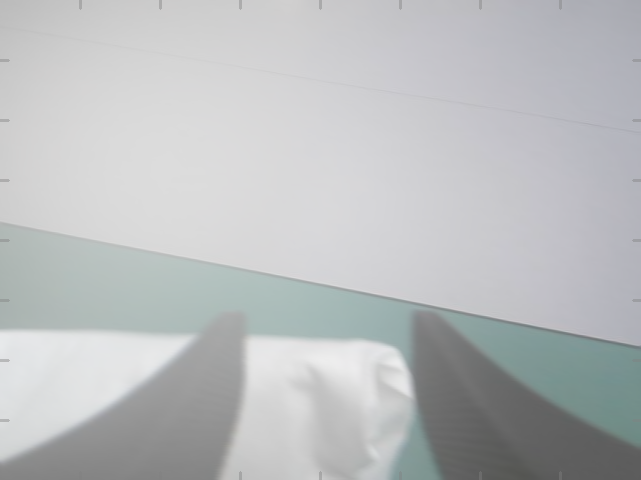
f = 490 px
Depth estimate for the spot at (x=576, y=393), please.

33.9 cm.

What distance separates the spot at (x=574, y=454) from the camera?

6.4 cm.

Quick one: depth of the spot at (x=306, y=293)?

37.4 cm.

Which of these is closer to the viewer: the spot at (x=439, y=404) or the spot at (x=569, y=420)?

The spot at (x=569, y=420).

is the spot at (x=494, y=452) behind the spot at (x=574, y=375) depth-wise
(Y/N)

N.

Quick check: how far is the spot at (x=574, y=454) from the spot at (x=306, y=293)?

31.4 cm.

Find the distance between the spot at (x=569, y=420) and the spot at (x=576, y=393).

31.2 cm.

